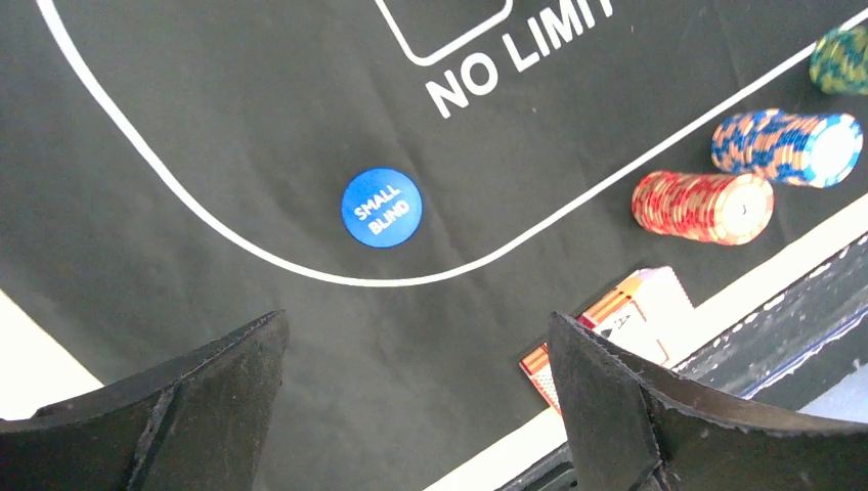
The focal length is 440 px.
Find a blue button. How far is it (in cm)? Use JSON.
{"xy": [381, 204], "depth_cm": 26.8}
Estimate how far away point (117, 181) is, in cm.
24.0
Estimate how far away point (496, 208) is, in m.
0.288
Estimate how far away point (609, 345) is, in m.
0.112
